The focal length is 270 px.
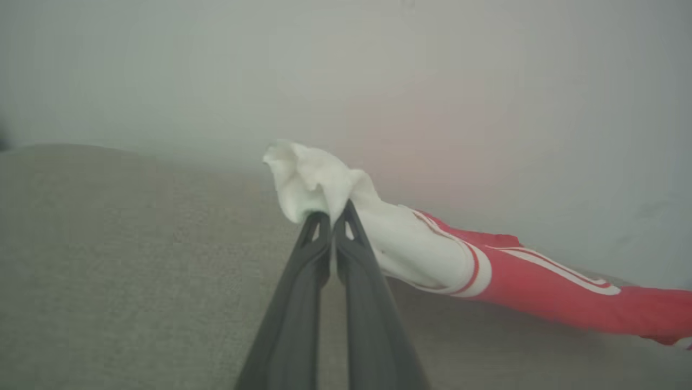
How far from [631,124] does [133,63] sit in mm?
870

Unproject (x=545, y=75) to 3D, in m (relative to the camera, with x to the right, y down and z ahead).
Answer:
(0.326, -0.179, 0.415)

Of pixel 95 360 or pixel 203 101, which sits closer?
pixel 95 360

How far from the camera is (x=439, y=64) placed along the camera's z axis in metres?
0.408

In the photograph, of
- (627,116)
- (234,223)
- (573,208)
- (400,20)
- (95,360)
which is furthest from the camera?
(573,208)

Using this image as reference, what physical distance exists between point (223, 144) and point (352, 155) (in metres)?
0.237

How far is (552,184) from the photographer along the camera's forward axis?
1.705ft

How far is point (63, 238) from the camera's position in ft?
0.663

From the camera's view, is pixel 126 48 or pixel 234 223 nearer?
pixel 234 223

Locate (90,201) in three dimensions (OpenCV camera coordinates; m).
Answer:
(-0.243, 0.014, 0.243)

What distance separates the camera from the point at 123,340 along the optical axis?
6.30 inches

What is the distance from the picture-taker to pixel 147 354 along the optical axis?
15.9cm

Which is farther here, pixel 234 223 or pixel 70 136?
pixel 70 136

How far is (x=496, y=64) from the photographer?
0.408m

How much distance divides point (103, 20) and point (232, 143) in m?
0.258

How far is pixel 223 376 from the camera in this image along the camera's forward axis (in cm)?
16.2

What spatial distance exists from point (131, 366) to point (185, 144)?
0.413 meters

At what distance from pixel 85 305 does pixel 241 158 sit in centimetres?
35.0

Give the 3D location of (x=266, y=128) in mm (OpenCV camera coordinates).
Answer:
(-137, -101, 463)

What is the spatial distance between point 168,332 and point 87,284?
2.86 inches

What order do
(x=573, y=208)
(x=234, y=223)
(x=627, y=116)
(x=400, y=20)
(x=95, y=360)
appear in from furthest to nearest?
(x=573, y=208), (x=627, y=116), (x=400, y=20), (x=234, y=223), (x=95, y=360)

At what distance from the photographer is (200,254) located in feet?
0.757

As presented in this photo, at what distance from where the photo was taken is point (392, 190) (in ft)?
1.725
